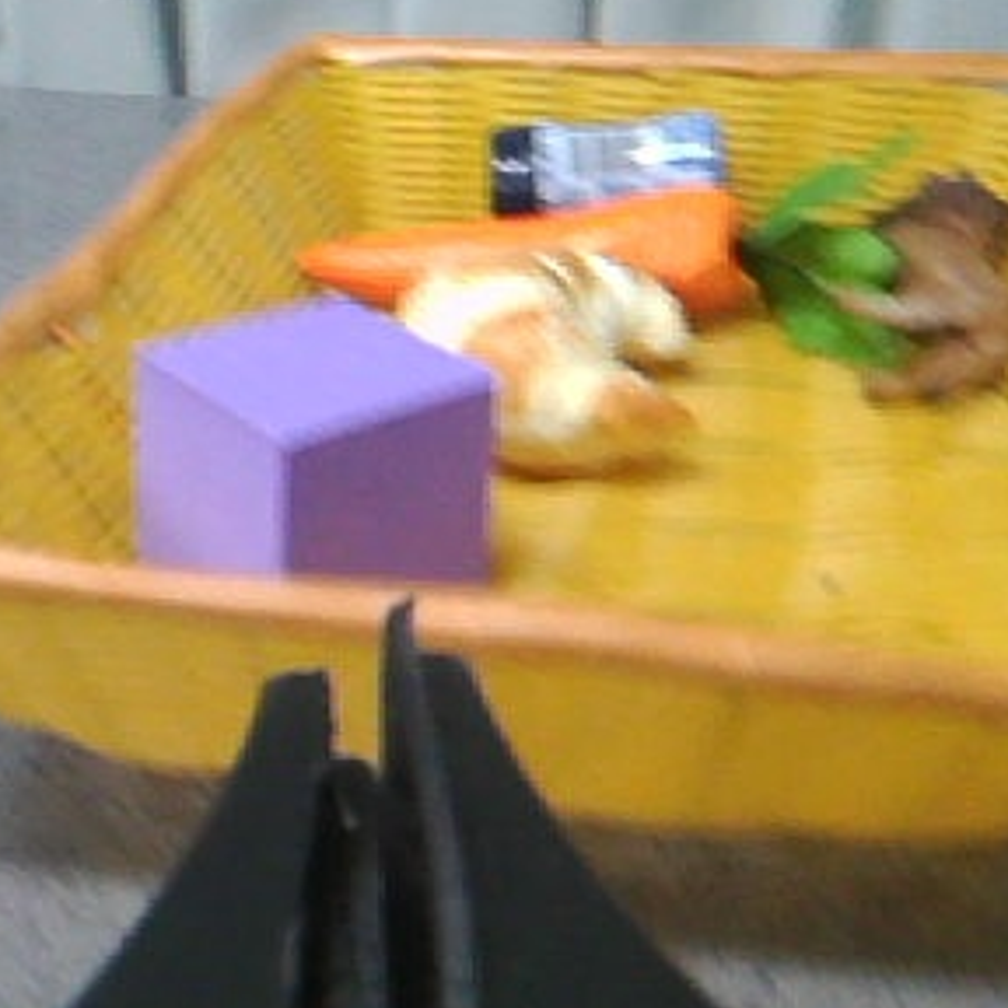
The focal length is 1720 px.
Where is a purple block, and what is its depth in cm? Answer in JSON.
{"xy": [306, 439], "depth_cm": 34.8}
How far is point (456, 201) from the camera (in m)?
0.630
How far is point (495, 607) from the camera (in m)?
0.281
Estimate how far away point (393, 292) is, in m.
0.551
